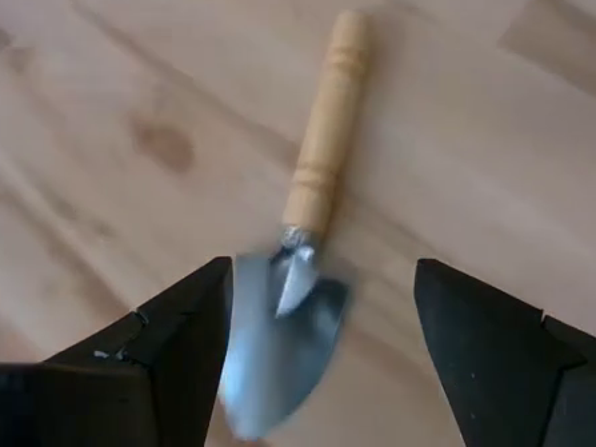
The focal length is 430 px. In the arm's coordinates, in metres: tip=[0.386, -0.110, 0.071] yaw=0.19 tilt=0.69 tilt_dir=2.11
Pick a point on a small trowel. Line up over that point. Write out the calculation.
Small trowel: pixel (296, 306)
Where the gripper would land: (363, 305)
Error right in the image ≈ -0.027 m
Error up in the image ≈ 0.000 m
Image right, in the arm's axes = (cos(yaw), sin(yaw)) = (cos(0.19), sin(0.19)) = (0.982, 0.189)
Image up, in the arm's axes = (-sin(yaw), cos(yaw)) = (-0.189, 0.982)
Move = error right × image right + error up × image up = -0.027 × (0.982, 0.189) + 0.000 × (-0.189, 0.982) = (-0.027, -0.005) m
Goal = tip + move = (0.386, -0.110) + (-0.027, -0.005) = (0.359, -0.115) m
Length of the move = √((-0.027)² + (-0.005)²) = 0.027 m
Lined up to begin with (within 0.02 m)? 0.027 ≥ 0.02, so no
